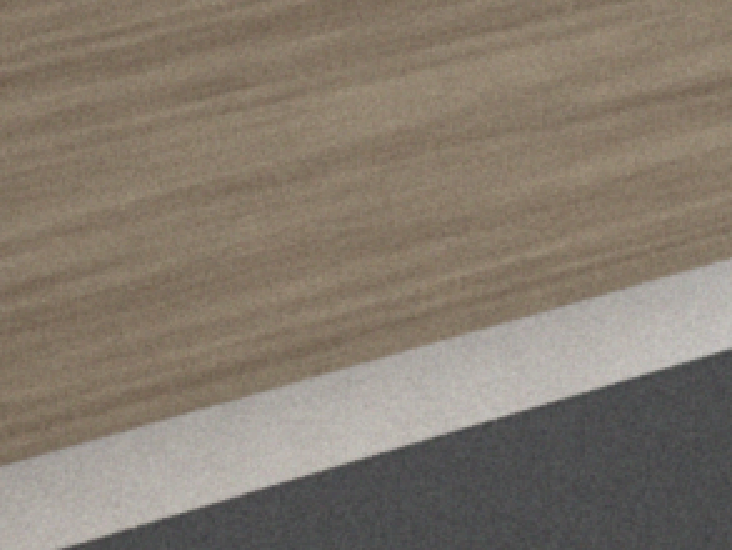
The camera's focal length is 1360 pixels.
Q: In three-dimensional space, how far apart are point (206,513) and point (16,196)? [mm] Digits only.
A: 489
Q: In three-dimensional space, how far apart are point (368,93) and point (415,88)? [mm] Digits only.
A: 28
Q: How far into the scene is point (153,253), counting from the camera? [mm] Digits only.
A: 851
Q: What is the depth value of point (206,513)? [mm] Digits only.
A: 318
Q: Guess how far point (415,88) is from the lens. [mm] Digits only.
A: 785
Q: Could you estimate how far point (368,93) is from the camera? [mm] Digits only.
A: 778
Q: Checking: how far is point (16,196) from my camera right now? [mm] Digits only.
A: 773
